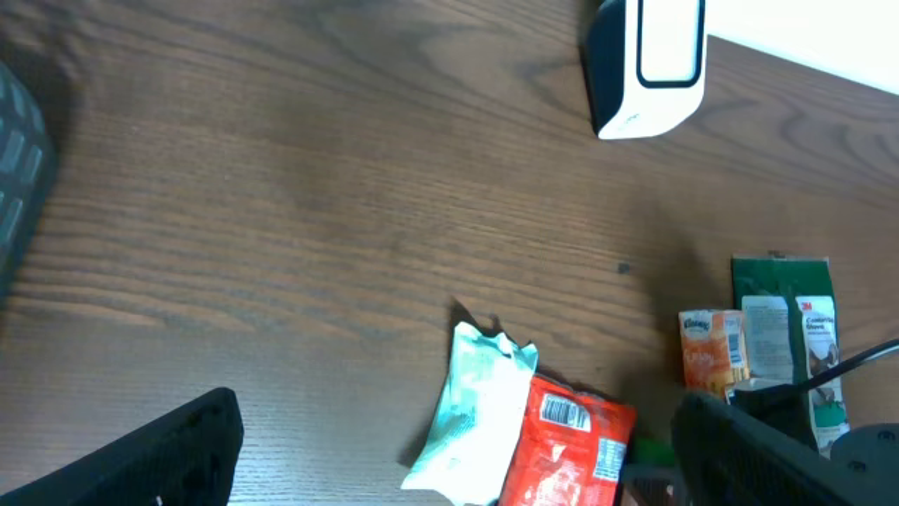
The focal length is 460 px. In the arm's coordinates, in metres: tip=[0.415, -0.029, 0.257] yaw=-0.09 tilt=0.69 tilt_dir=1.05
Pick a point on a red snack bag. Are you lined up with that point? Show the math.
Red snack bag: pixel (576, 429)
Spot straight below the gripper: (335, 350)
Error right in the picture: about 0.186 m
Error up in the picture: about -0.062 m
Picture right, in the arm's axes = (cos(yaw), sin(yaw)) = (cos(-0.09), sin(-0.09)) = (0.996, -0.090)
Picture up, in the arm's axes = (-sin(yaw), cos(yaw)) = (0.090, 0.996)
Move = error right * picture right + error up * picture up = 0.186 * (0.996, -0.090) + (-0.062) * (0.090, 0.996) = (0.180, -0.078) m
Target = tip + move = (0.415, -0.029) + (0.180, -0.078) = (0.595, -0.107) m
Length of the move = sqrt(0.180^2 + (-0.078)^2) = 0.196 m
Lined up (within 0.02 m)? 0.196 >= 0.02, so no
